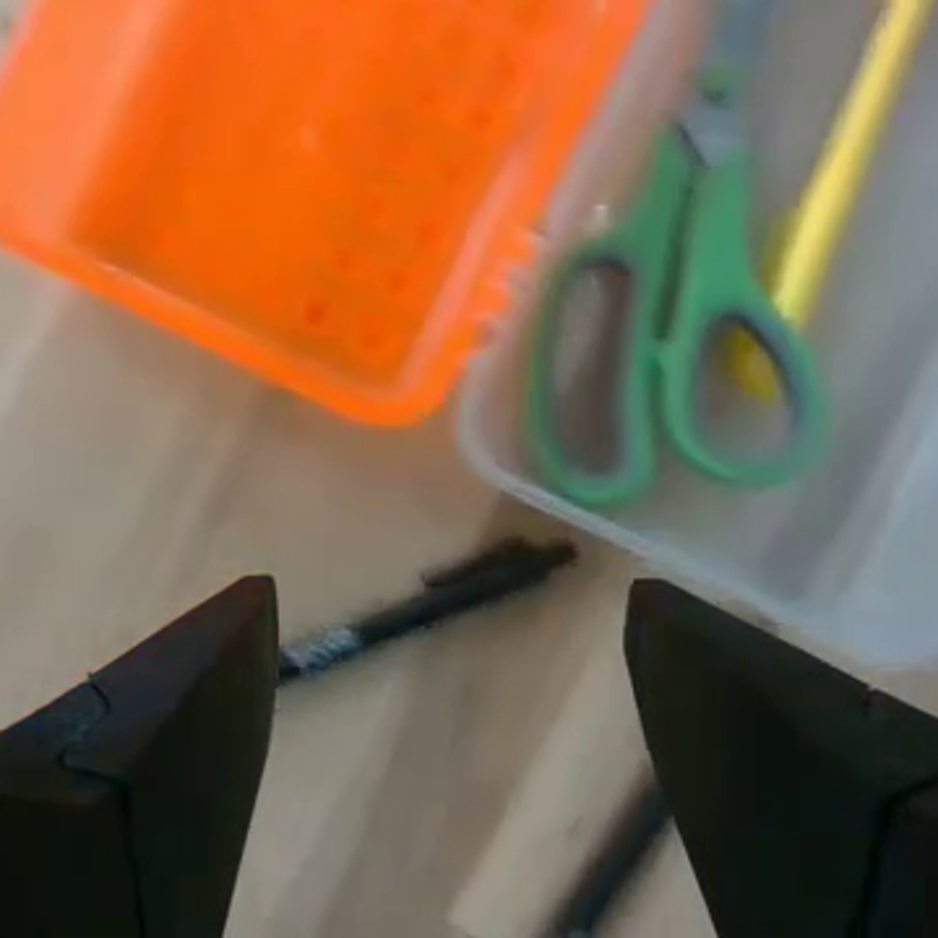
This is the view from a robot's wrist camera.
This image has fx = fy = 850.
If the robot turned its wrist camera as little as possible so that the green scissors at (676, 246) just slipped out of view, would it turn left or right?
Left.
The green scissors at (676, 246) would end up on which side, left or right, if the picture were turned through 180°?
Left.
